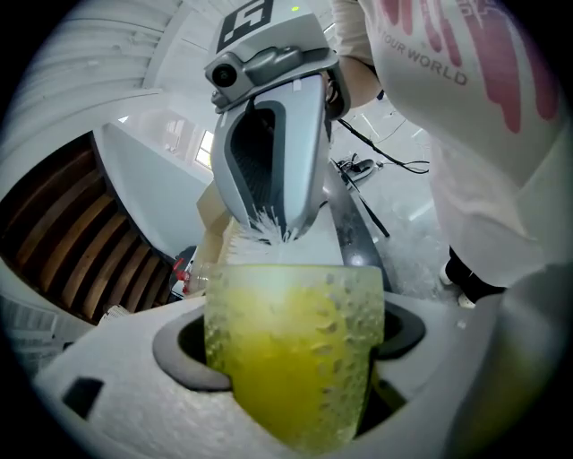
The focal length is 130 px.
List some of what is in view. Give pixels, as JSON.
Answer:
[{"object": "cup", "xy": [295, 350]}]

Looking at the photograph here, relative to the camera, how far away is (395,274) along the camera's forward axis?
0.667 metres
